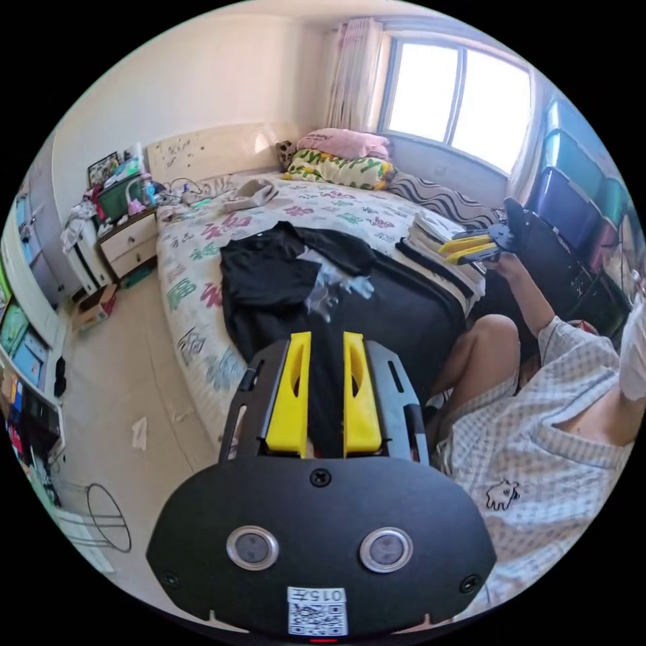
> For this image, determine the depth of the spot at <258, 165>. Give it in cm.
148 centimetres from the camera.
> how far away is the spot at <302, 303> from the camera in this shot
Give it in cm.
Looks like 38 centimetres.
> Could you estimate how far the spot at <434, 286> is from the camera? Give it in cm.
46 centimetres from the camera.
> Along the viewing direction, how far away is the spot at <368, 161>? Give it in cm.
Roughly 110 centimetres from the viewpoint.
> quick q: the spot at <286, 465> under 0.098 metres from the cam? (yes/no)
Yes
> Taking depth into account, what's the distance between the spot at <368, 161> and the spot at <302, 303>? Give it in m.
Roughly 1.50 metres.
